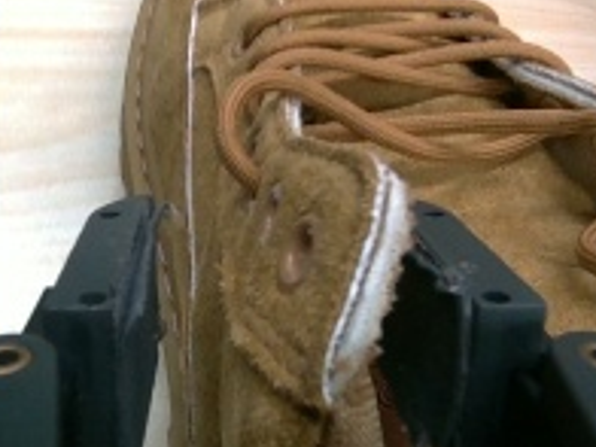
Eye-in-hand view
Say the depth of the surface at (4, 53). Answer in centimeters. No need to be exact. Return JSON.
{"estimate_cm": 23}
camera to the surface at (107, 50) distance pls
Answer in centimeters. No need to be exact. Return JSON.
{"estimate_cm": 24}
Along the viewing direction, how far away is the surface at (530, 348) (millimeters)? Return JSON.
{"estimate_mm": 78}
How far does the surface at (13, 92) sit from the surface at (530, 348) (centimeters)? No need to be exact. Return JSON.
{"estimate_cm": 20}
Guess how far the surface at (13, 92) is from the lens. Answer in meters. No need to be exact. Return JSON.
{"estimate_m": 0.22}
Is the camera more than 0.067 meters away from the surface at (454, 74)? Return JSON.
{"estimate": true}
